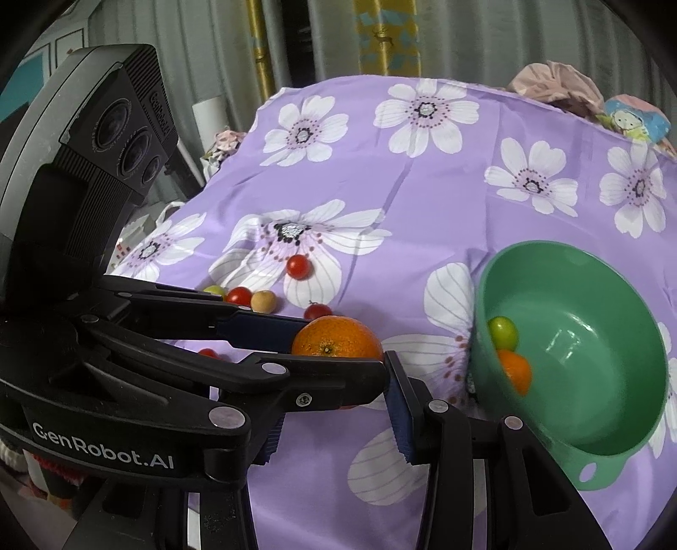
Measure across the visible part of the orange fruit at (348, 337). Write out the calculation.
True size ≈ 3.5 cm
Opposite edges: (297, 334), (378, 339)
Apparent size = √((378 − 297)² + (339 − 334)²) = 81 px
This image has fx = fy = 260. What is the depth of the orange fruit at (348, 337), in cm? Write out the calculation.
Depth = focal length × true size / apparent size = 260 × 3.5 / 81 = 11.2 cm
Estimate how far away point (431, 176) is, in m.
0.465
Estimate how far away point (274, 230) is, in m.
0.334
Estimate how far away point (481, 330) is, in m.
0.138
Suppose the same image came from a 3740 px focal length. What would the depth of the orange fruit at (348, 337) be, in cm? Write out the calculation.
Depth = focal length × true size / apparent size = 3740 × 3.5 / 81 = 161.6 cm
